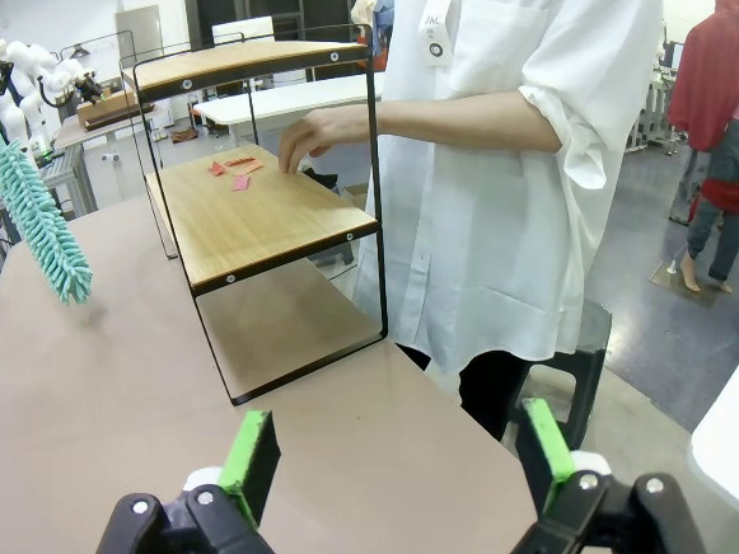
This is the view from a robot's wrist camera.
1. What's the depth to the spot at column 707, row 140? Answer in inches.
59.8in
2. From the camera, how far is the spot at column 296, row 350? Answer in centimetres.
55.9cm
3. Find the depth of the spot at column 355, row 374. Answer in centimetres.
52.0cm
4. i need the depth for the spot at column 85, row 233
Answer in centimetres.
91.9cm
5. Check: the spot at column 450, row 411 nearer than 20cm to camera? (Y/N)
N
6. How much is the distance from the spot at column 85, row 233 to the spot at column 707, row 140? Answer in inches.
88.1in
